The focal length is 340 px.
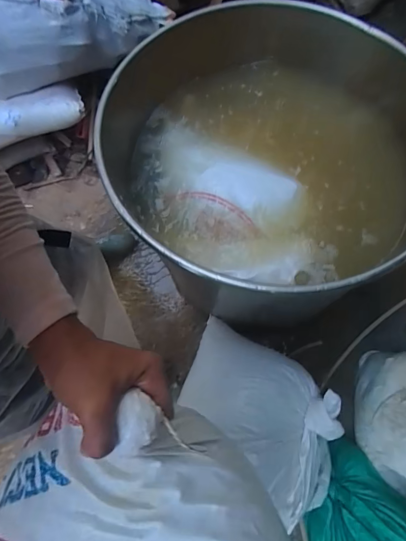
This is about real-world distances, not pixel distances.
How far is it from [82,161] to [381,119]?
4.117ft

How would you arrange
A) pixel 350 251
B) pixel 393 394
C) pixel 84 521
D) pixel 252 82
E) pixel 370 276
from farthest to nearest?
1. pixel 393 394
2. pixel 252 82
3. pixel 350 251
4. pixel 370 276
5. pixel 84 521

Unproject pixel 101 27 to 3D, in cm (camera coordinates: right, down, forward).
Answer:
(-36.7, -89.1, 117.8)

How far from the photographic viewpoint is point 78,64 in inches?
47.91

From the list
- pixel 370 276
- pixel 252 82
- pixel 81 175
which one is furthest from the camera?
pixel 81 175

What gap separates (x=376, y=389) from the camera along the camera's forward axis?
3.705 feet

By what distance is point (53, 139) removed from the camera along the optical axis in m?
1.537

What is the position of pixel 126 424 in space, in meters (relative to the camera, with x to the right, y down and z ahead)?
(-0.060, 0.121, 0.302)

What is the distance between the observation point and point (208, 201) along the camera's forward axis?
2.857 feet

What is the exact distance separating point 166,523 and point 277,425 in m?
0.621

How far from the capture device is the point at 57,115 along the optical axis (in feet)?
4.241

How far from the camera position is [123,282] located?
1.426m

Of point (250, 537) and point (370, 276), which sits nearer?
point (250, 537)

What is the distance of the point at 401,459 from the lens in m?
1.019

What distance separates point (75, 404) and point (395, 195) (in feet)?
2.633

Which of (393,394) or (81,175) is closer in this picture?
(393,394)

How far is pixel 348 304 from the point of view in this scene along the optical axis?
118.4 cm

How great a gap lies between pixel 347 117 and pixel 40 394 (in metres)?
0.957

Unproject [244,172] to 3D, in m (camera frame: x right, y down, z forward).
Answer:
(0.113, -0.267, 0.875)

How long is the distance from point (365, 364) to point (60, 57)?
5.072 ft

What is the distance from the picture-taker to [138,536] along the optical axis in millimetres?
343

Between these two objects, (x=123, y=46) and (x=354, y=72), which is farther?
(x=123, y=46)

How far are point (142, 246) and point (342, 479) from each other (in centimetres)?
106.0
